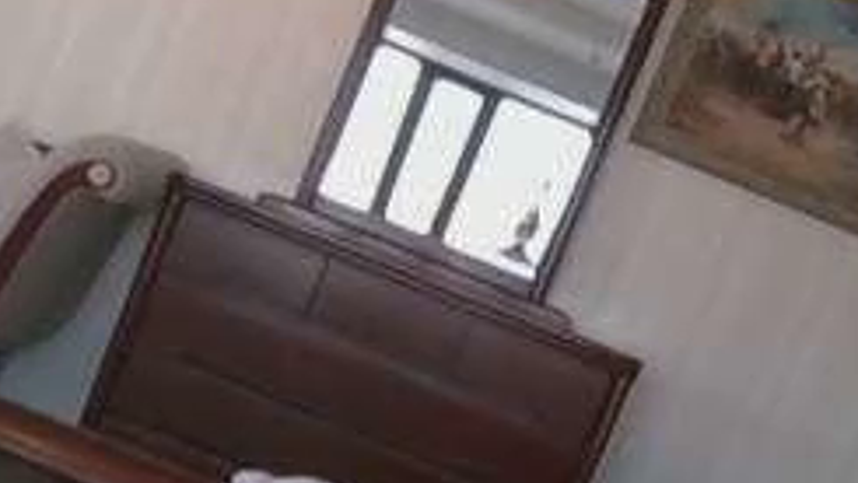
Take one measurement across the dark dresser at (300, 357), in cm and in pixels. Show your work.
Actual span: about 113.1 cm
Opposite edges: (133, 293), (594, 471)
Span in the image = sqrt((594 - 133)^2 + (471 - 293)^2) = 494 px
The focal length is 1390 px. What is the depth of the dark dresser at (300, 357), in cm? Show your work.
Distance from the camera = focal length * actual span / span in the image = 1390 * 113.1 / 494 = 318.2 cm
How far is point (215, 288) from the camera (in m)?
3.152
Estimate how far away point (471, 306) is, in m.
3.162
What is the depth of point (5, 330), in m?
3.095
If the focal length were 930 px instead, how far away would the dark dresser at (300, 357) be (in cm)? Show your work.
Distance from the camera = focal length * actual span / span in the image = 930 * 113.1 / 494 = 212.9 cm
